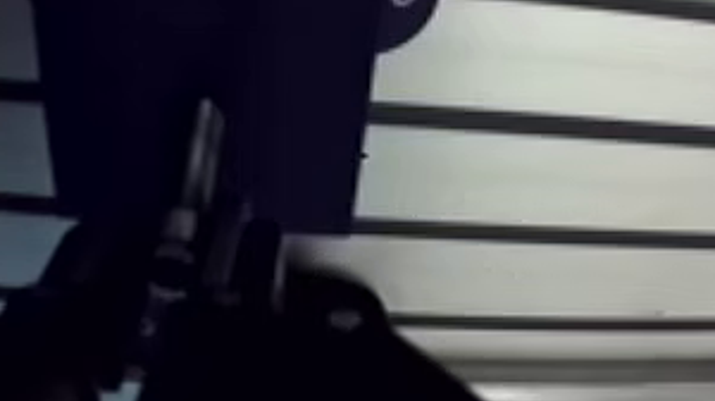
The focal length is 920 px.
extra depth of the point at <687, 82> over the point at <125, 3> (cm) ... 10
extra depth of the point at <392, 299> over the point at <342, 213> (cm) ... 13
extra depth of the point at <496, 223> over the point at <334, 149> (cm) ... 12
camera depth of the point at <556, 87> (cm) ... 29
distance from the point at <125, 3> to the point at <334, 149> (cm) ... 6
